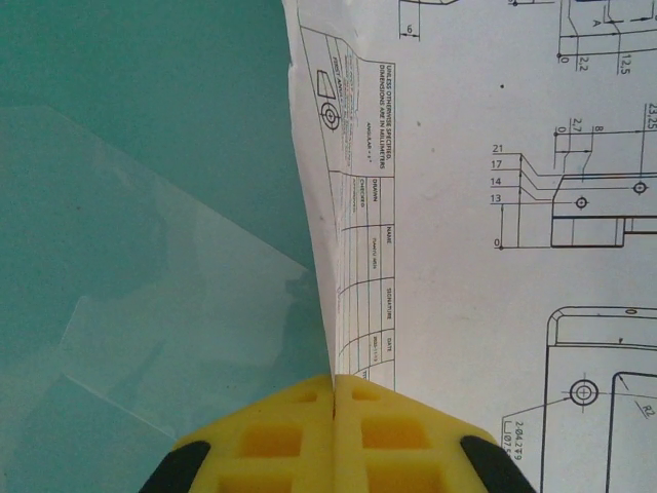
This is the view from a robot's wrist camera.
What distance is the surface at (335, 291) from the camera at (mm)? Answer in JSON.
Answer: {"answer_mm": 109}
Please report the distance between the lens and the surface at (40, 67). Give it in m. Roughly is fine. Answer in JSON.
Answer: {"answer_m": 0.13}
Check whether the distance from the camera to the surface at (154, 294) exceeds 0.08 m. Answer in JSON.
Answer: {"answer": true}
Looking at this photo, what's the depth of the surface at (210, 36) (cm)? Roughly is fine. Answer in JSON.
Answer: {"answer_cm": 12}
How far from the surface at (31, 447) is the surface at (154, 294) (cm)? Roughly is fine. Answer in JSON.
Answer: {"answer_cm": 8}
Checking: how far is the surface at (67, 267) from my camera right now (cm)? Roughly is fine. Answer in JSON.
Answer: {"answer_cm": 14}
